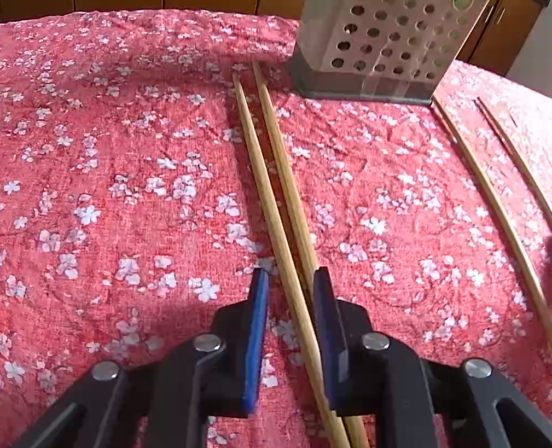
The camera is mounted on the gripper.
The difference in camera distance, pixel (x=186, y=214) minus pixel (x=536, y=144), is -5.2 in.
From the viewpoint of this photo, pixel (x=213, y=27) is 10.8 in away.
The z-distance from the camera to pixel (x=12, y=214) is 5.4 in.
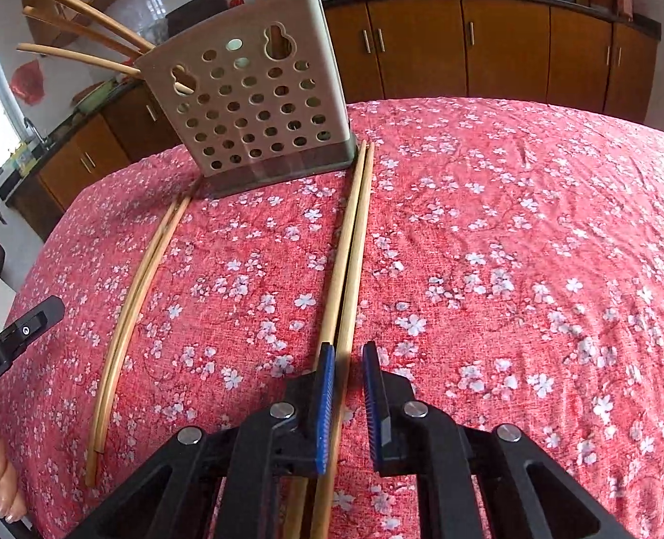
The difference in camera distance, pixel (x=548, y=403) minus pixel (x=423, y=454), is 1.4 in.
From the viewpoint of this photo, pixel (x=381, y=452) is 2.6 in away.
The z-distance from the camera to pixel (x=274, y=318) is 6.2 in.
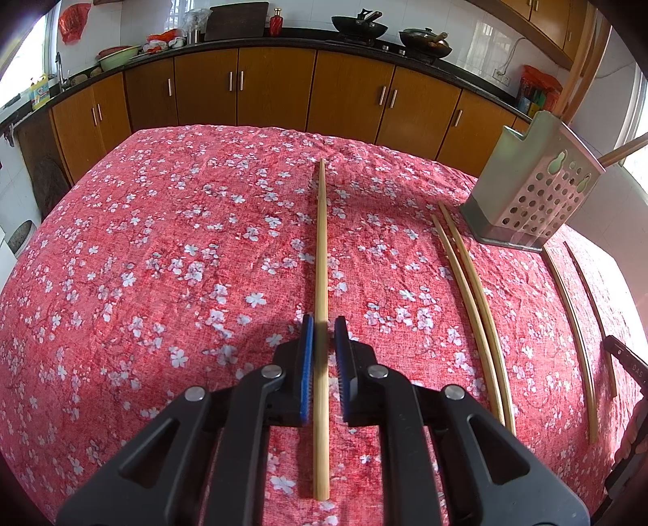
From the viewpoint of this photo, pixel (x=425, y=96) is 38.7 in away.
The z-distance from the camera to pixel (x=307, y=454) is 3.5 in.
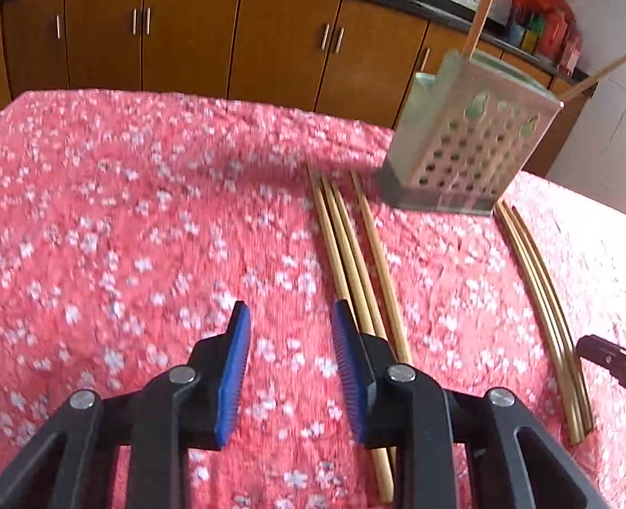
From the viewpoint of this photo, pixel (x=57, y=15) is 32.1 in away.
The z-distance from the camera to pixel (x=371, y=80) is 50.7 in.
